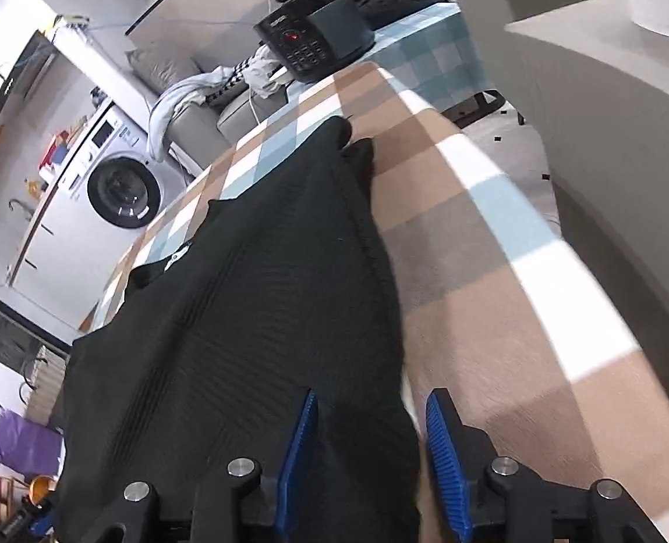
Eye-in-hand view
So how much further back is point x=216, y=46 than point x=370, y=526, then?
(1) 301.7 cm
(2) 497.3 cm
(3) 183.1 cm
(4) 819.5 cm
(3)
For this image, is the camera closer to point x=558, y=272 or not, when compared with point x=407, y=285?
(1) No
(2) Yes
(2)
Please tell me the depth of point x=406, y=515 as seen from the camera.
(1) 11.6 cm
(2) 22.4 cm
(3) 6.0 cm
(1)
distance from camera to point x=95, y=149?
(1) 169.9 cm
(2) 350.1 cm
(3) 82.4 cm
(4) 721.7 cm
(1)
